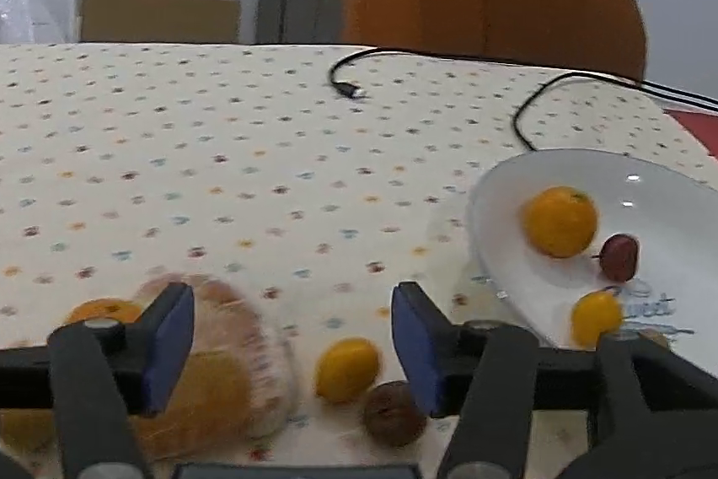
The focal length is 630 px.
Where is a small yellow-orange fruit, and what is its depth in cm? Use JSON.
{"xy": [596, 316], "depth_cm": 25.3}
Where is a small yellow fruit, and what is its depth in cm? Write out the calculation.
Pixel: (347, 369)
Endpoints: (321, 401), (370, 341)
Size in pixels = sqrt((370 - 321)^2 + (401 - 341)^2) = 77 px
Physical size: about 3.0 cm
Distance = focal length * physical size / size in pixels = 630 * 3.0 / 77 = 24.5 cm
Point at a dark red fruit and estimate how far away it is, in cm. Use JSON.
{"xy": [619, 255], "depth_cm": 29.6}
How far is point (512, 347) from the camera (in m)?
0.093
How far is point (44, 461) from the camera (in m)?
0.193
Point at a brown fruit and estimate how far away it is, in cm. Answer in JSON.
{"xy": [393, 413], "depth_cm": 20.9}
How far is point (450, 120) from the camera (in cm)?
46.5
